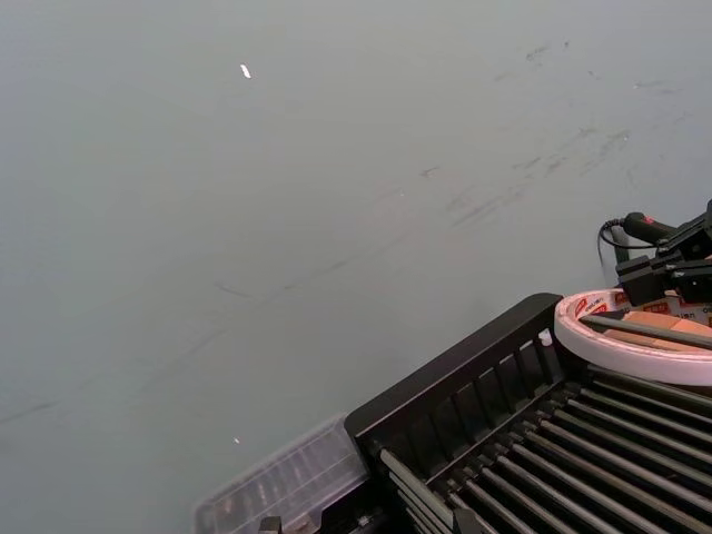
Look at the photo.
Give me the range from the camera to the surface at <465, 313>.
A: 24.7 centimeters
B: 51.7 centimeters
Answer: B: 51.7 centimeters
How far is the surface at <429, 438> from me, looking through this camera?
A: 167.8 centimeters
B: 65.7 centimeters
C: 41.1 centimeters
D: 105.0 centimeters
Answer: C: 41.1 centimeters
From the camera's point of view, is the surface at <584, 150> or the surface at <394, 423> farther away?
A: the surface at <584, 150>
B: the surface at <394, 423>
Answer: A: the surface at <584, 150>
